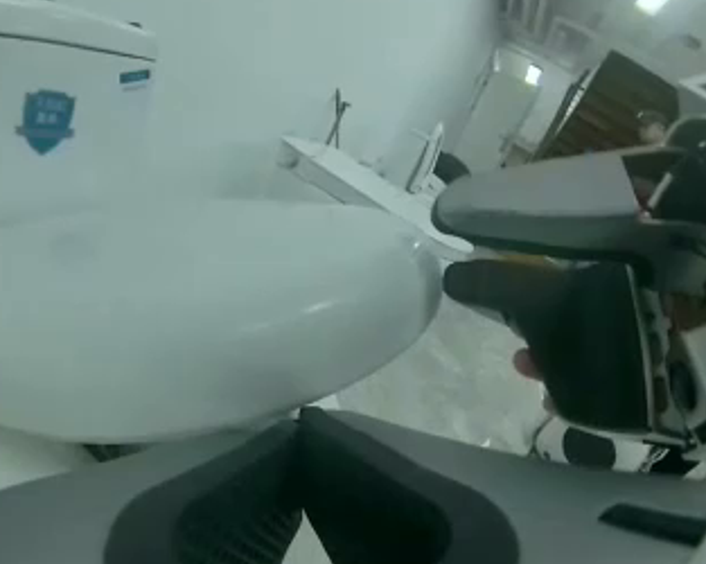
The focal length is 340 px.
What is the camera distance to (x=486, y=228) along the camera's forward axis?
127mm

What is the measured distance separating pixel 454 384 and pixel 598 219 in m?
1.256

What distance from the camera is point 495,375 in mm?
1461

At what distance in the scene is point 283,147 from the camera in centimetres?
97.7

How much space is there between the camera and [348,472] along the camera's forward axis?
84 mm

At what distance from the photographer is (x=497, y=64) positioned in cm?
441.3

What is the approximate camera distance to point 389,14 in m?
1.435

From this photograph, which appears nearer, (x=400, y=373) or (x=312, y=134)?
(x=400, y=373)

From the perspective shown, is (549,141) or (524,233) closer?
(524,233)

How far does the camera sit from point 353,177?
999mm

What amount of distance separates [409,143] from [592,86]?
153.68 inches

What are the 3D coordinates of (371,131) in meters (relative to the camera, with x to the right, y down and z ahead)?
(0.135, -0.964, 2.086)

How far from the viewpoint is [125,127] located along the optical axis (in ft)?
1.167

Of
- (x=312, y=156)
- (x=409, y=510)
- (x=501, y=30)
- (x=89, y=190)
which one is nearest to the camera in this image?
(x=409, y=510)

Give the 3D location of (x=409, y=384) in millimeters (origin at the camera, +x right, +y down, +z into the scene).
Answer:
(190, 340, 1126)

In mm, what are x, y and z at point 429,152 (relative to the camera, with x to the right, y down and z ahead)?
(436, -707, 1808)

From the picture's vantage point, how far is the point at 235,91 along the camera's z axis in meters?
0.956

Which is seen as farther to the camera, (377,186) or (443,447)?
(377,186)

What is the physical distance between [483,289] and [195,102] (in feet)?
3.325

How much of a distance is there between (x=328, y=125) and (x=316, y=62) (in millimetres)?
391

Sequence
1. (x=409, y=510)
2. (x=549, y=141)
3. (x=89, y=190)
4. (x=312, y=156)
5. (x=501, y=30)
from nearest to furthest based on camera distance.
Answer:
(x=409, y=510)
(x=89, y=190)
(x=312, y=156)
(x=501, y=30)
(x=549, y=141)

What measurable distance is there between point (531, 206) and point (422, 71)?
8.733ft

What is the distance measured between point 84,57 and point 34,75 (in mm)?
61
